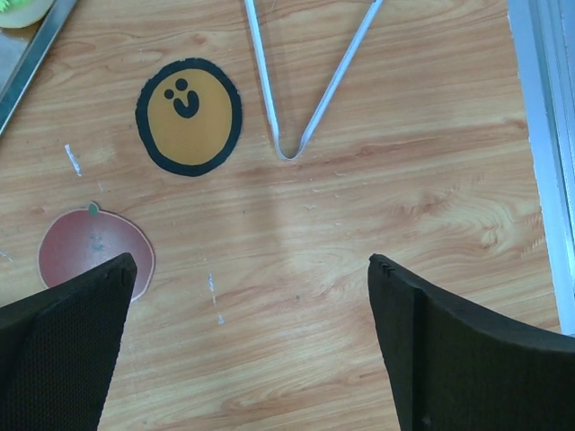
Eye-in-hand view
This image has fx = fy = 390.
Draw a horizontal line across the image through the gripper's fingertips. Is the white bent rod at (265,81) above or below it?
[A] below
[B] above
[B]

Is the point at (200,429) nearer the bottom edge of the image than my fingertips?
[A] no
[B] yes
[B]

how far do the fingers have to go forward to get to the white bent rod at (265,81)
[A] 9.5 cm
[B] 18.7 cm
[B]

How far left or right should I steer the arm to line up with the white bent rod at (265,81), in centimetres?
0.3 cm to the right

